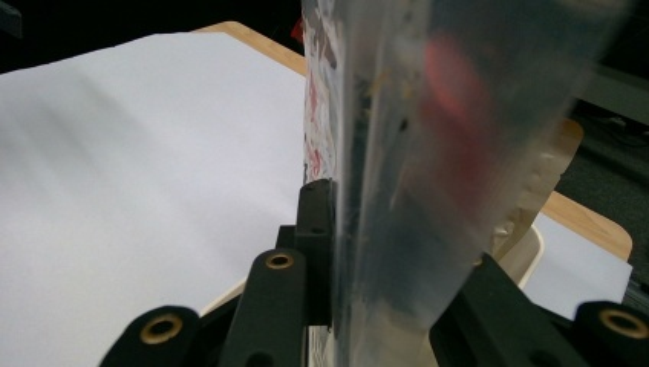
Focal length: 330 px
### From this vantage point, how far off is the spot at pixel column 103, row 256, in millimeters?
308 mm

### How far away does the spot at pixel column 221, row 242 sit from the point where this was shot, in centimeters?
32.6 cm

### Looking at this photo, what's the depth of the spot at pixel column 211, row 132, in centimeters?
43.9 cm

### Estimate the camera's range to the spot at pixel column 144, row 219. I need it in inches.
13.4 in

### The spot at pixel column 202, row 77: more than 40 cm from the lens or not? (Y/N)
Y

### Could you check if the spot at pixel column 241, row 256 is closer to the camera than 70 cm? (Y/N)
Y

